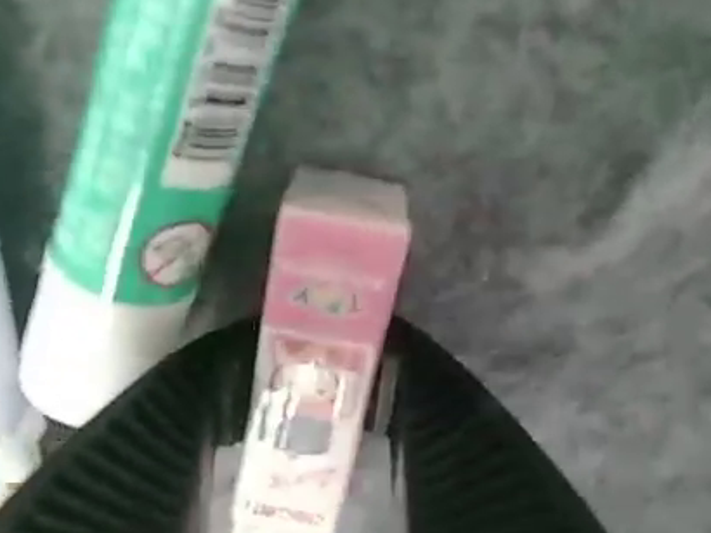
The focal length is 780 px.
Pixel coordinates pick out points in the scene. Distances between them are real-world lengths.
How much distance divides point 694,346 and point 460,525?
52 millimetres

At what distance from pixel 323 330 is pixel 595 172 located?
0.141ft

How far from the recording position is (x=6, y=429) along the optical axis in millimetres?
115

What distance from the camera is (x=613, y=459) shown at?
130 millimetres

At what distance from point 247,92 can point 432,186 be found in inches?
1.22

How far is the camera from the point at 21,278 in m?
0.12

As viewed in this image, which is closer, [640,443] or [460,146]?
[460,146]

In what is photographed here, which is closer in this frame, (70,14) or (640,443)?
(70,14)

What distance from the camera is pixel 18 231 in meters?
0.11

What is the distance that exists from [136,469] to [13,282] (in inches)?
1.63

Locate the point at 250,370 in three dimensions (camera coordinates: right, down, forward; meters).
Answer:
(-0.015, 0.015, 0.113)

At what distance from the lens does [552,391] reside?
0.12 m

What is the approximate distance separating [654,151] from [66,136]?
0.08m

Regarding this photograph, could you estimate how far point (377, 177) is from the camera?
10.8 cm

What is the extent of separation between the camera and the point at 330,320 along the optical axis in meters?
0.10

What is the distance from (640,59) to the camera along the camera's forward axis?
0.10 m

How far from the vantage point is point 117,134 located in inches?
3.51

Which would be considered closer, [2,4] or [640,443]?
[2,4]

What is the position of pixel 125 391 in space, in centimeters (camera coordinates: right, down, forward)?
(-3.0, 1.6, 10.5)

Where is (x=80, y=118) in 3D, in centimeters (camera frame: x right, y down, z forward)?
(-3.7, -2.0, 10.6)
